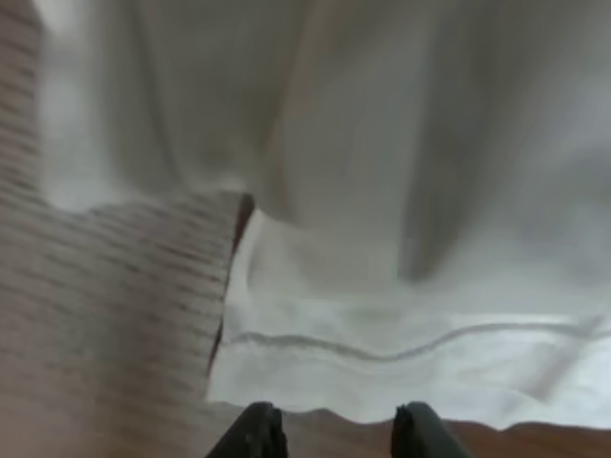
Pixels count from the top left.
Pick the nearer of pixel (313, 284) and pixel (392, 407).
Answer: Pixel (313, 284).
If you stretched a string from pixel (604, 163) straight to pixel (360, 70), how long would it be in mm?
Answer: 59 mm.
how far away is pixel (589, 354) from the camera in this shot
(in mm)
Answer: 164 mm.
